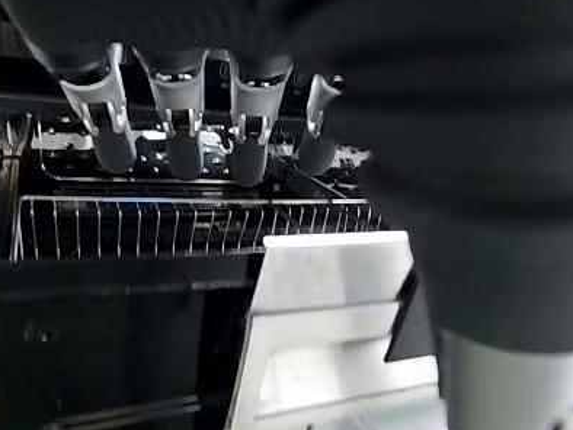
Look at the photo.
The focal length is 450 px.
Compare the spot at (x=338, y=73) with the spot at (x=285, y=410): which one is closer to the camera? Answer in a sentence.
The nearer one is the spot at (x=338, y=73).
What's the depth of the spot at (x=327, y=400) in this frame? Roughly is fine. Answer in a sentence.
Its depth is about 21 cm.
Compared with the spot at (x=418, y=302), is the spot at (x=467, y=353) closer to the camera? True or false?
True
Distance of the spot at (x=29, y=108) from the lens? Roughly is fine. Answer in a sentence.
The camera is 33 cm from the spot at (x=29, y=108).
distance from camera to the spot at (x=352, y=143)? Roughly is fine. Answer in a sentence.
Its depth is about 7 cm.
